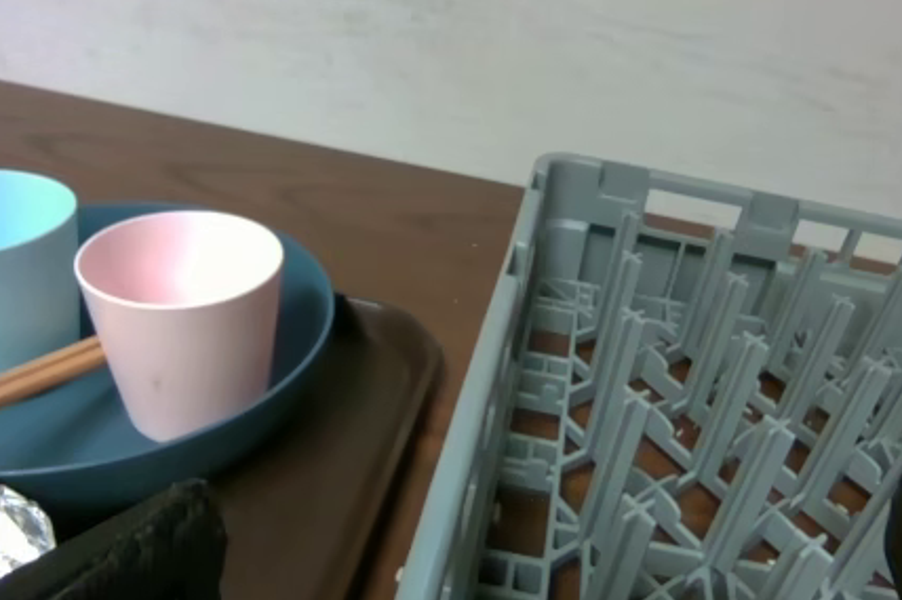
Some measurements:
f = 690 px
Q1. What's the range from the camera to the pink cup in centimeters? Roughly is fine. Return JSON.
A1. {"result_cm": 30}

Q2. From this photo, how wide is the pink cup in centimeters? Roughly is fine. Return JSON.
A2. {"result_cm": 7}

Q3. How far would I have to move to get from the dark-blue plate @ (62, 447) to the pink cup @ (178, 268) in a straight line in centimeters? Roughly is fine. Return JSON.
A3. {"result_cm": 9}

